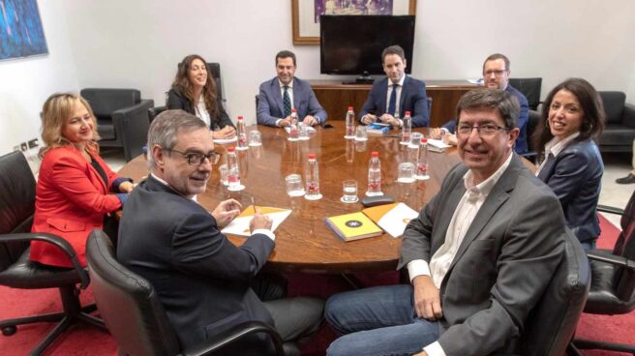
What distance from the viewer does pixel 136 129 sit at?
4750mm

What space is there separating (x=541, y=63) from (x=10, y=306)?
543cm

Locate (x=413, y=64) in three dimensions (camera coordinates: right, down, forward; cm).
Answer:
(114, -135, 512)

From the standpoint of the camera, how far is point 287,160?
2.56 metres

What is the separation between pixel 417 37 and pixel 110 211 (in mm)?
4106

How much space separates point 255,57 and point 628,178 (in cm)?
415

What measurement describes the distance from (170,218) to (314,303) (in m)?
0.67

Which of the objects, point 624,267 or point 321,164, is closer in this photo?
point 624,267

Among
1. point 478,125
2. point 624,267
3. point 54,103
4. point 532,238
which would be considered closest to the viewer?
point 532,238

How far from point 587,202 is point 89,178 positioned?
2.24m

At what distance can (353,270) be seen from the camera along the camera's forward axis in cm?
144

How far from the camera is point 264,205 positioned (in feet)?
6.21

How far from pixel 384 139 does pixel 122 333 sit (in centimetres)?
220

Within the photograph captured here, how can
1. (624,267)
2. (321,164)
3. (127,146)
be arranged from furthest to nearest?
(127,146) > (321,164) > (624,267)

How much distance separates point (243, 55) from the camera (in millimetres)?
5188

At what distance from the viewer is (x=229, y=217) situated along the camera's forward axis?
1.71 m

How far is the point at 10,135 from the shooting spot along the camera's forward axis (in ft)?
14.1

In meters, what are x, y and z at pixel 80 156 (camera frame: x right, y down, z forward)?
(-1.10, -0.10, 2.00)

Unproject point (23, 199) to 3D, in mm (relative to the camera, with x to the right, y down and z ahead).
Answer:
(-1420, 105, 2092)

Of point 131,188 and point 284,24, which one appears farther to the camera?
point 284,24

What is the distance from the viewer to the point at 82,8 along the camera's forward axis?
5.12 m

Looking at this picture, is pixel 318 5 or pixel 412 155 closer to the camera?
pixel 412 155

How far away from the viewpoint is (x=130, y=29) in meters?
5.17
